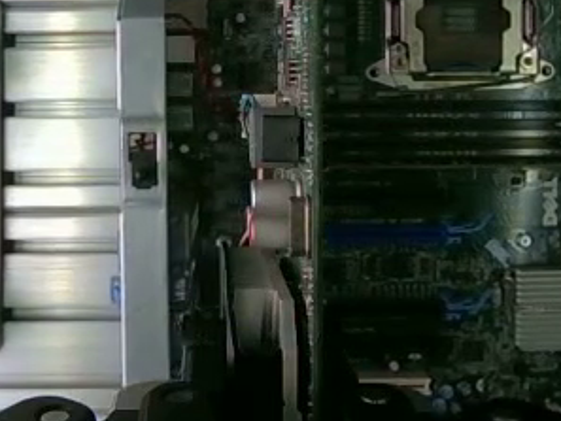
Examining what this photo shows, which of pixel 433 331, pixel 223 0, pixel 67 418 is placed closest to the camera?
pixel 67 418

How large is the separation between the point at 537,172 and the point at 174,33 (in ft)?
0.692

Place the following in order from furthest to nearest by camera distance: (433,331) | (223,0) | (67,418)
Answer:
(433,331) > (223,0) > (67,418)

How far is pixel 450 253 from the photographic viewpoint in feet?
1.377

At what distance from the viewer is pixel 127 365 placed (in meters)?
0.263

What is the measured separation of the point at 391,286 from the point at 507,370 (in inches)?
3.13

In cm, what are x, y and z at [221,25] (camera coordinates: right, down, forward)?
(-3.2, -10.0, 39.5)

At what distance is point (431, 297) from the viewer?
42.2 cm

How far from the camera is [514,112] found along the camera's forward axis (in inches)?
16.15

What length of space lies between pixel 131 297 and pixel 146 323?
1.1 centimetres

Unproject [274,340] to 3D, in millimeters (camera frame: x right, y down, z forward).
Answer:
(-1, 22, 133)

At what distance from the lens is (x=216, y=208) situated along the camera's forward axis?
408 mm

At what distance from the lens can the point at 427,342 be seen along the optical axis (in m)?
0.424

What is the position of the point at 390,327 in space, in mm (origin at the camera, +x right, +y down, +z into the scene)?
(59, 63, 422)

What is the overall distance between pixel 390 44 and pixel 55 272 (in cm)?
22.8

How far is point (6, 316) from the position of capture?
42.8 cm

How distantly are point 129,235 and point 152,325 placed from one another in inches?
1.29

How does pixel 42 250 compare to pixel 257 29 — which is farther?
pixel 42 250

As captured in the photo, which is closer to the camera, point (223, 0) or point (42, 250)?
point (223, 0)

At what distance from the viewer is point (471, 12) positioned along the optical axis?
401mm

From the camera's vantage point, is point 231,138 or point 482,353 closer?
point 231,138

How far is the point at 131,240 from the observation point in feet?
0.848

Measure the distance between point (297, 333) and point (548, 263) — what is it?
32.4cm
